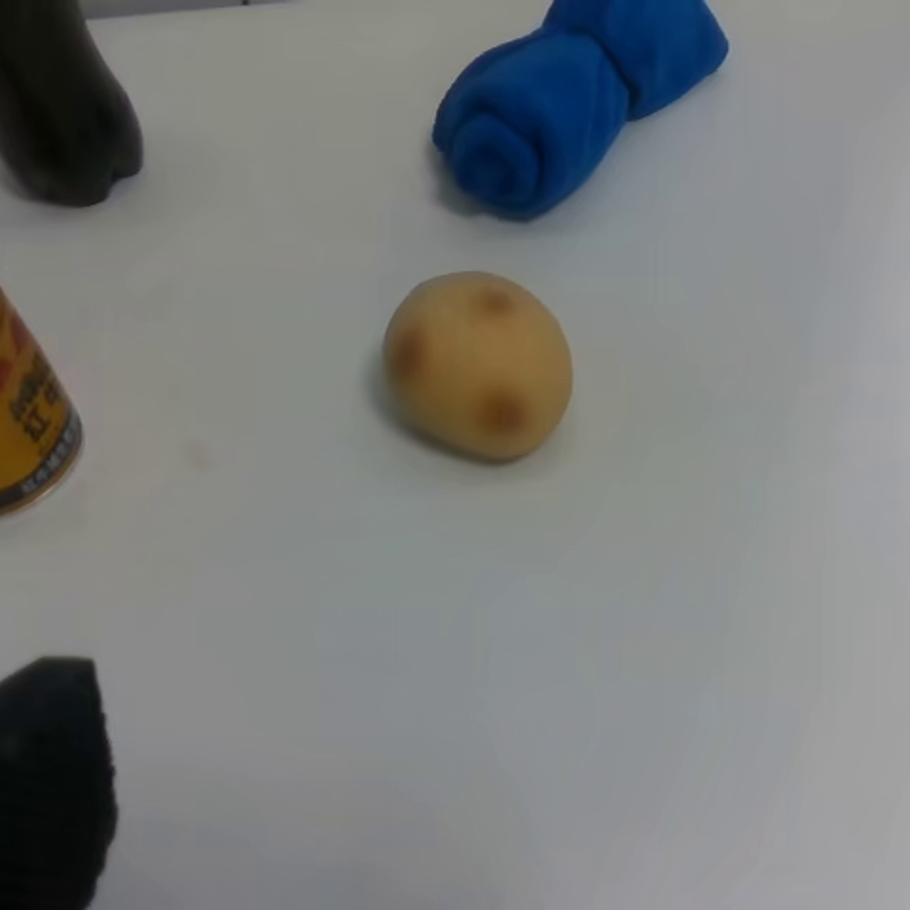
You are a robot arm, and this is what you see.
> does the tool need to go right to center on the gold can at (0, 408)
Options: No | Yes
No
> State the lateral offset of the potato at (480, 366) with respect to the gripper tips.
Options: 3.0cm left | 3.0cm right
3.0cm left
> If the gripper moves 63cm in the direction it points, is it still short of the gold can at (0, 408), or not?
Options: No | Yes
No
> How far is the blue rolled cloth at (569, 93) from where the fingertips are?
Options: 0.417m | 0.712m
0.417m
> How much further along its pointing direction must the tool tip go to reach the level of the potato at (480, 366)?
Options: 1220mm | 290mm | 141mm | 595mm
290mm
